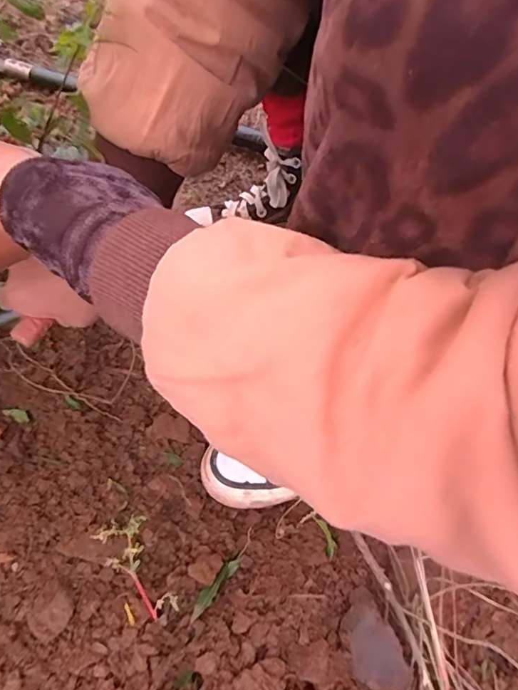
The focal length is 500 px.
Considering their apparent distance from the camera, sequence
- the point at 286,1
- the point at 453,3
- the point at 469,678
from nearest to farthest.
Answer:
the point at 453,3
the point at 286,1
the point at 469,678

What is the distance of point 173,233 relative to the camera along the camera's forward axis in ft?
0.635

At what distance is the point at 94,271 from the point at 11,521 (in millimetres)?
291

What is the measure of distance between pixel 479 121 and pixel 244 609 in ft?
1.192

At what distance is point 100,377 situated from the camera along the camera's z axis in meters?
0.503

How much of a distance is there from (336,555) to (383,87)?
0.370m

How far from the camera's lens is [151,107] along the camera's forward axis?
287 mm

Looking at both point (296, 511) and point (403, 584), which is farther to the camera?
point (296, 511)

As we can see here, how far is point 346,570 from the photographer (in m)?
0.393

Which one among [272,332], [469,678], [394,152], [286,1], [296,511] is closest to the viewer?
[394,152]

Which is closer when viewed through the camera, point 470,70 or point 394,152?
point 470,70

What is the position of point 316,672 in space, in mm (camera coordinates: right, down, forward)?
(38, 218, 334)

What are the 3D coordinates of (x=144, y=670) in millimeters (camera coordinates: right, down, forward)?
(-76, 218, 337)

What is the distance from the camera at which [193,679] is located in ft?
1.122

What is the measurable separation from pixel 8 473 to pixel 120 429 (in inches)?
3.87

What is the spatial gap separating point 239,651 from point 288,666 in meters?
0.035

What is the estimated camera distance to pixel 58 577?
0.379 meters

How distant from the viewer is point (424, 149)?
0.117 metres

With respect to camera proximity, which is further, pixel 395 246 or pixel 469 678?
pixel 469 678

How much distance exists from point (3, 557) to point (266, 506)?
0.211 metres

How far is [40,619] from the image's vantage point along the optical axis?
352mm

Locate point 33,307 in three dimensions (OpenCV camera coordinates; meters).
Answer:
(-0.167, -0.028, 0.368)

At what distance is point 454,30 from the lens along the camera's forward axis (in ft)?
0.331
